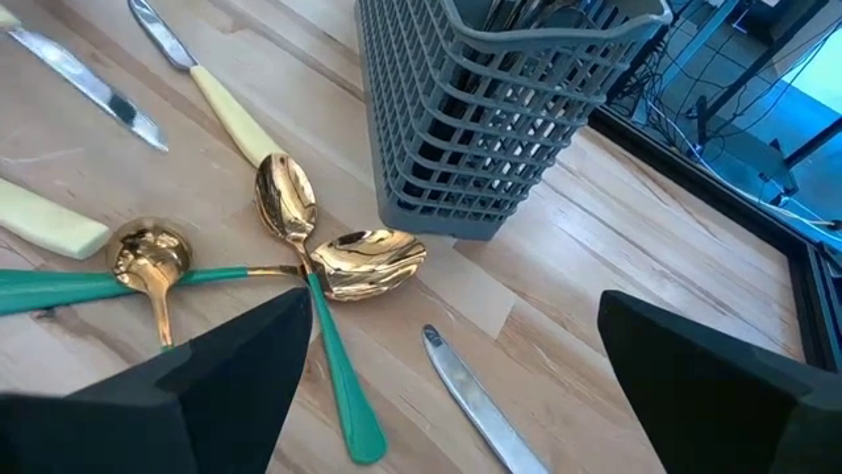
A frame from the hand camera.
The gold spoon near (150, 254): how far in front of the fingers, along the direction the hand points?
8.8 cm
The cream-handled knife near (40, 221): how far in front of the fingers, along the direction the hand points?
8.3 cm
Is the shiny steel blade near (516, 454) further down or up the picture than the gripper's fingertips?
down
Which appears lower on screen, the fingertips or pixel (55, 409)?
pixel (55, 409)
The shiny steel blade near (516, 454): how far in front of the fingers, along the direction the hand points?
6.1 cm
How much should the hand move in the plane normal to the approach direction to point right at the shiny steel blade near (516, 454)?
right 3.7 cm, then down 11.8 cm
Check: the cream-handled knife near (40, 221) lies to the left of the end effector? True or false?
true
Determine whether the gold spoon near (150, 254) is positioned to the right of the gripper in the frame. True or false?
false
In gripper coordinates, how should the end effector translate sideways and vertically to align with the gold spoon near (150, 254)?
left 13.7 cm, then down 2.4 cm
